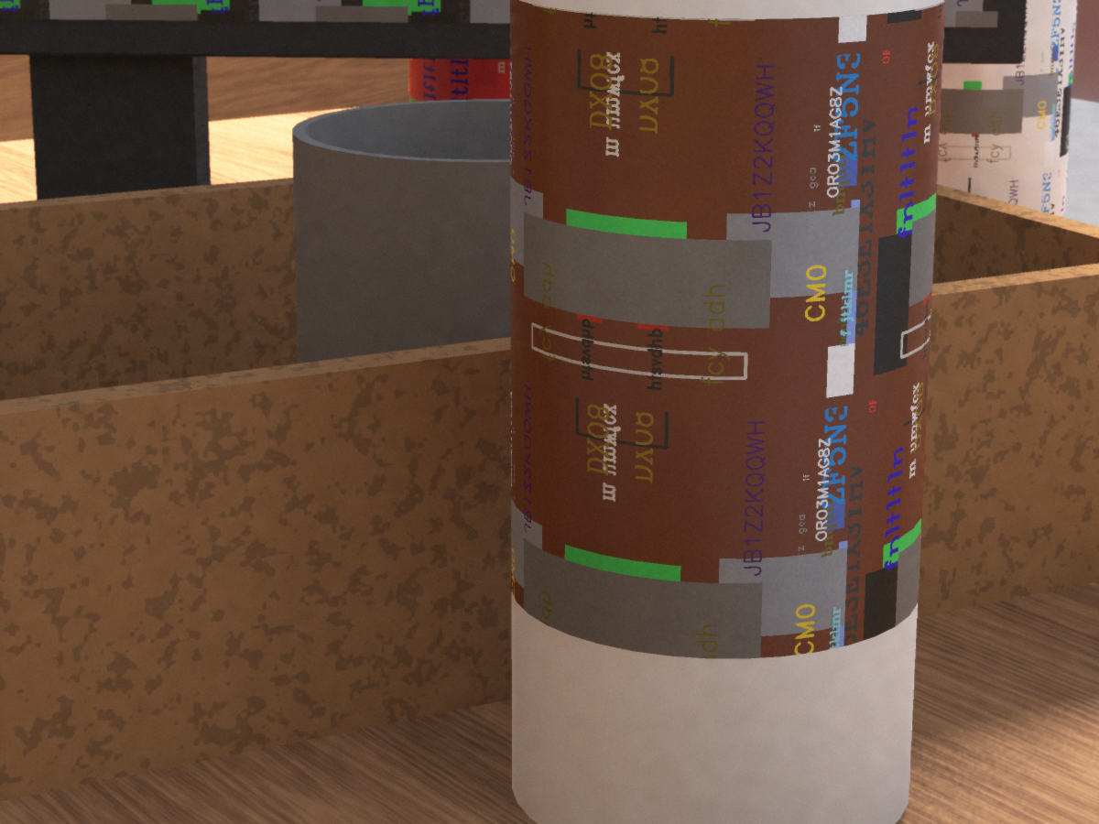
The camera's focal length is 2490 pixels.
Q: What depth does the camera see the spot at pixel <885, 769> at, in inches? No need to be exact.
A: ~18 inches
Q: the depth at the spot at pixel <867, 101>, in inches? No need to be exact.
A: ~16 inches
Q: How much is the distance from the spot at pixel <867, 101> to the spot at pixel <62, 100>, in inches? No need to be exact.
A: ~19 inches
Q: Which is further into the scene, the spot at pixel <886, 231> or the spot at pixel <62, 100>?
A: the spot at pixel <62, 100>
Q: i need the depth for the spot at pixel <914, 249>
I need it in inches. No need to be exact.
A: ~17 inches
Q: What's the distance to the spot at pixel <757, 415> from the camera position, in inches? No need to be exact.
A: ~17 inches
